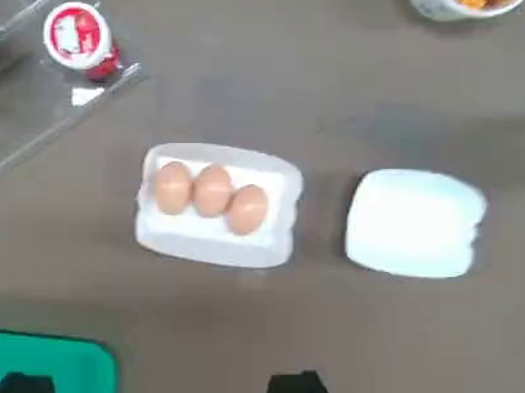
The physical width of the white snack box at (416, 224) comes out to 15.1 cm.
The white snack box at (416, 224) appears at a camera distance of 55.9 cm.
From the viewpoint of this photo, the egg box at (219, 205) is 54.3 cm away.
